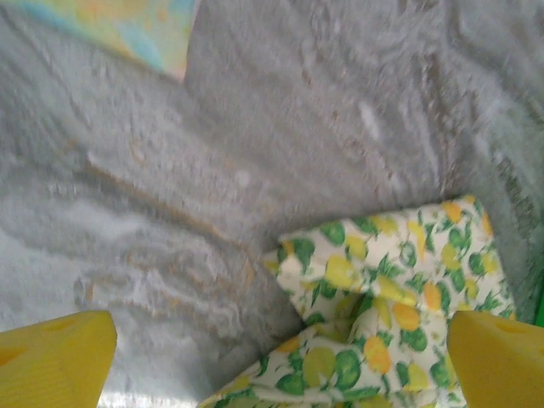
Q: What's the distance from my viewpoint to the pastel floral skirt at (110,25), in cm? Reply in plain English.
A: From where the picture was taken, the pastel floral skirt at (110,25) is about 14.8 cm away.
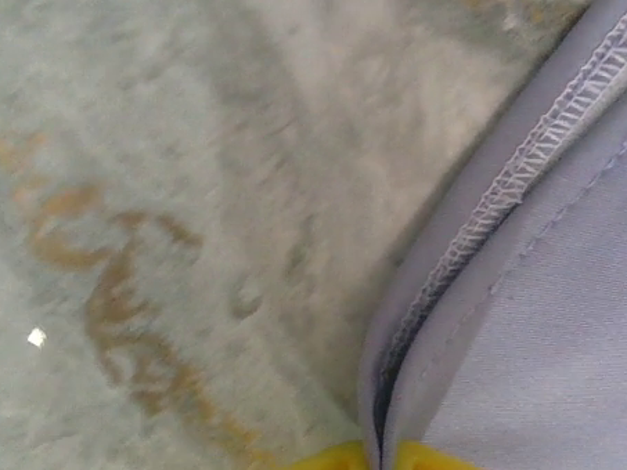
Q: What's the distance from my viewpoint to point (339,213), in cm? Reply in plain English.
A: From where the picture was taken, point (339,213) is about 7.9 cm away.
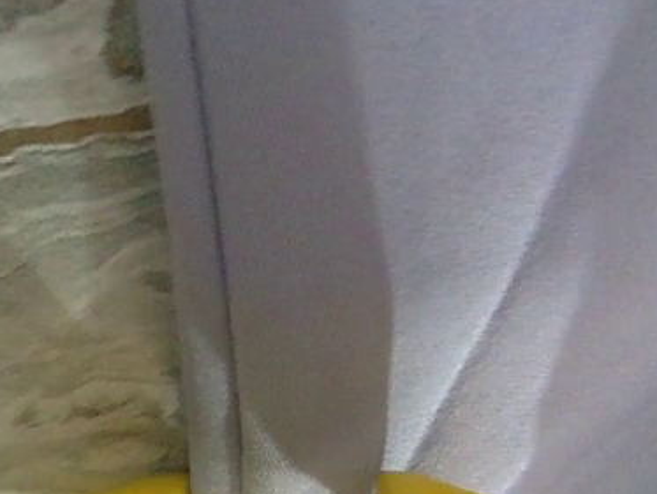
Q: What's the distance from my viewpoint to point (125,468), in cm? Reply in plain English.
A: From where the picture was taken, point (125,468) is about 8.5 cm away.
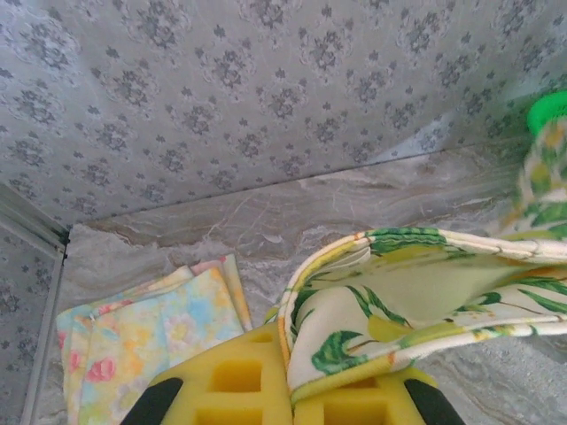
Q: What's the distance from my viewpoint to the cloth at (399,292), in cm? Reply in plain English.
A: From where the picture was taken, the cloth at (399,292) is about 9.7 cm away.
